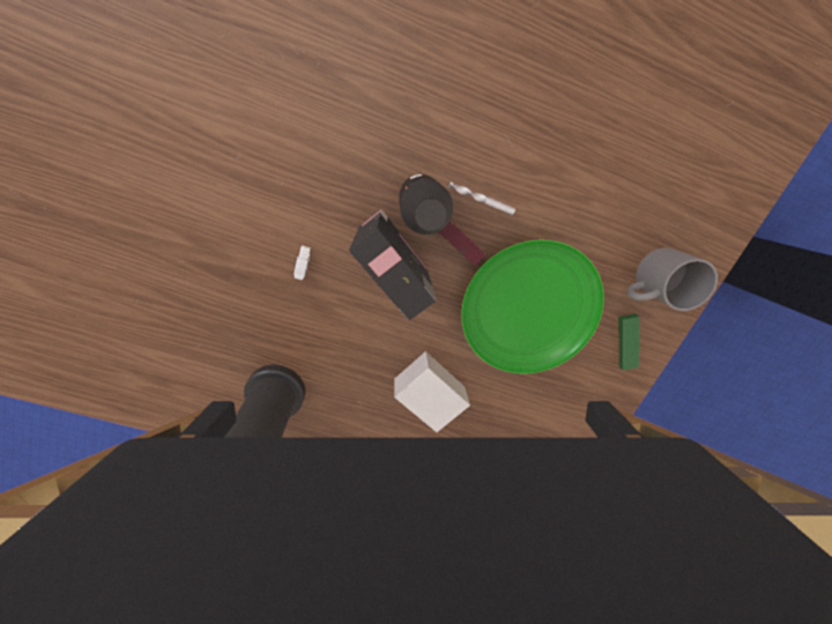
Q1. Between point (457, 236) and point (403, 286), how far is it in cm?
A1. 14.1

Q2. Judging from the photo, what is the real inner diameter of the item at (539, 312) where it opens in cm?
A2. 20.4

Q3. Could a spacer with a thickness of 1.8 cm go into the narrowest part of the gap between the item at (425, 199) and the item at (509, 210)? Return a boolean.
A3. False

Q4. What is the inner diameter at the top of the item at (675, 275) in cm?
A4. 6.6

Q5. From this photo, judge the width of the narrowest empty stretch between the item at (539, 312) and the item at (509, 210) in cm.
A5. 3.9

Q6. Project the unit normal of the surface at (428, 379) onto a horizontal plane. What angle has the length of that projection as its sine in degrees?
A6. 1

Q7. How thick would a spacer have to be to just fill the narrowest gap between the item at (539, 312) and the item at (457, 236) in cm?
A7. 0.9

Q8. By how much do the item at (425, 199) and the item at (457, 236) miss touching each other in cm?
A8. 1.3

